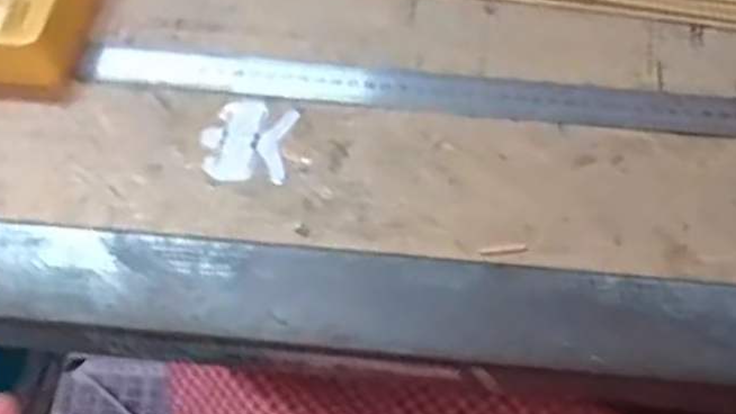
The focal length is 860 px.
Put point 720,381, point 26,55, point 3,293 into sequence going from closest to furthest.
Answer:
point 720,381
point 3,293
point 26,55

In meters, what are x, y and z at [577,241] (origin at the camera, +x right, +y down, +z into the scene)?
(0.113, 0.018, 0.455)

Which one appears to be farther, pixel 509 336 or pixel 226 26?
pixel 226 26

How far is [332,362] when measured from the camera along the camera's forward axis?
44.4 centimetres

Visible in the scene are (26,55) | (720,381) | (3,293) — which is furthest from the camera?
(26,55)

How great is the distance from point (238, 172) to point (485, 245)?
14.6cm

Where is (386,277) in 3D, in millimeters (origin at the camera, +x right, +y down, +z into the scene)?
(10, 37, 452)

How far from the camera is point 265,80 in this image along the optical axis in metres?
0.533

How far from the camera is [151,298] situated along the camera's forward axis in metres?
0.456

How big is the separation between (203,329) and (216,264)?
0.120ft

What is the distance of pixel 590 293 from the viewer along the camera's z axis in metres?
0.436

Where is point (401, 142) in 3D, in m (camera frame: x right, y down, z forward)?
(0.020, -0.037, 0.497)

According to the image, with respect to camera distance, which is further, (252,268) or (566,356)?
(252,268)

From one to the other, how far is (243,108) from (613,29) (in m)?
0.233

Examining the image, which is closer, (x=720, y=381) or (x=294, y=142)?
(x=720, y=381)

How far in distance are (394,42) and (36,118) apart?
0.706 ft

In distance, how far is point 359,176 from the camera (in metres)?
0.489

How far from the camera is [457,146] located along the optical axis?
1.611 ft

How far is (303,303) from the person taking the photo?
450 mm

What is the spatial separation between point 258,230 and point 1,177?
0.150 metres

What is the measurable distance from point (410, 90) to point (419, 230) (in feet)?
0.310

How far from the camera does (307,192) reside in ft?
1.593

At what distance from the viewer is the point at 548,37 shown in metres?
0.531
